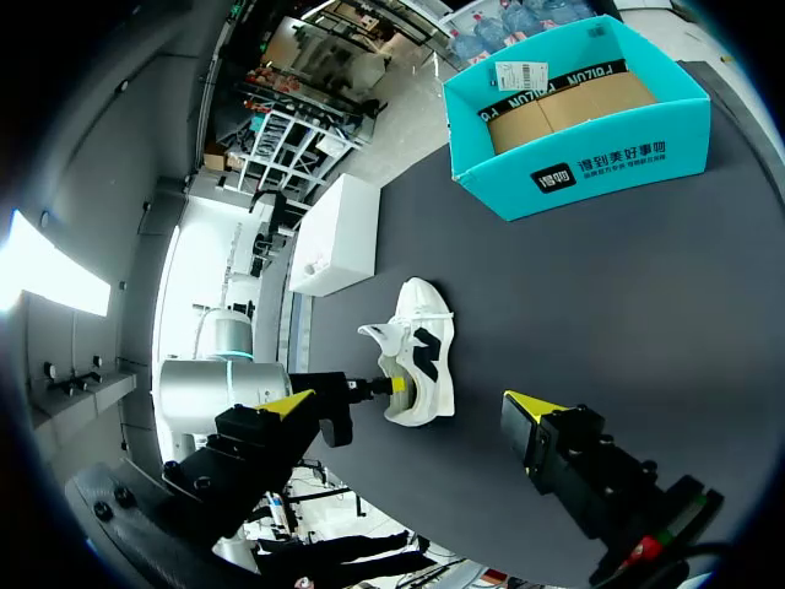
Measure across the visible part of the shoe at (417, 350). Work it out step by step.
Actual size ≈ 13.7 cm
Endpoints: (380, 363), (451, 340)
Size in the image = √((451 − 380)² + (363 − 340)²) = 75 px
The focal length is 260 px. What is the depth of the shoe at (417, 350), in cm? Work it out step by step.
Distance = focal length × actual size / size in the image = 260 × 13.7 / 75 = 47.5 cm
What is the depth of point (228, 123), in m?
2.071
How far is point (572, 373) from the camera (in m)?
0.307
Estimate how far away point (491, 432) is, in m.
0.385
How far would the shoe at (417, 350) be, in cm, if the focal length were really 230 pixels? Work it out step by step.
Distance = focal length × actual size / size in the image = 230 × 13.7 / 75 = 42.0 cm
